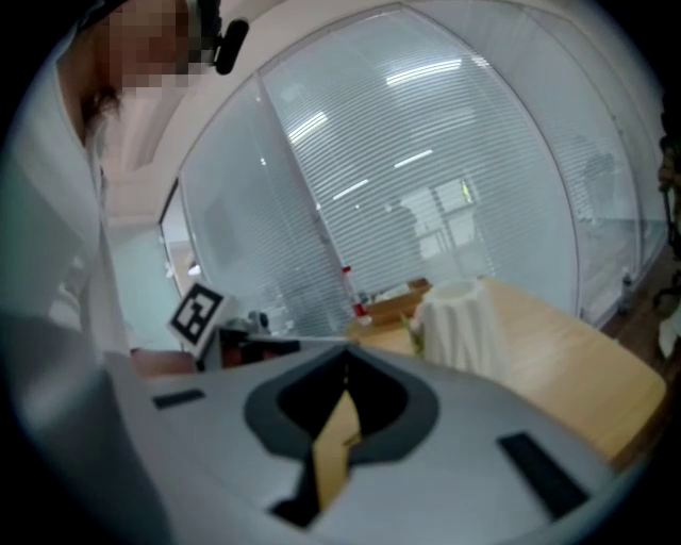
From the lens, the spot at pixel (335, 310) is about 73.9 cm away.
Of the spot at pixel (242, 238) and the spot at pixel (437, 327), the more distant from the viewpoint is the spot at pixel (242, 238).
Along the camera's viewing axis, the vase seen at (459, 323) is 7.8 cm out.
